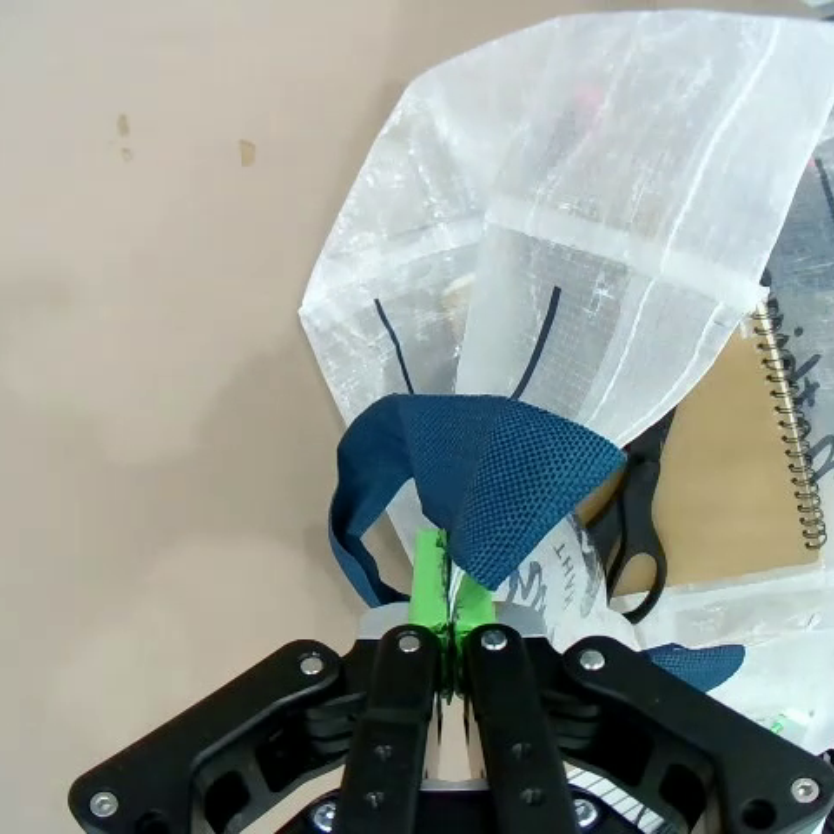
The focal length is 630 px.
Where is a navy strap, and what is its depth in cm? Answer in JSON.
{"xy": [501, 468], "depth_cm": 13.7}
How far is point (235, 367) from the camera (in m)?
0.265
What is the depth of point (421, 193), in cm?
29.2
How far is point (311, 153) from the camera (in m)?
0.268
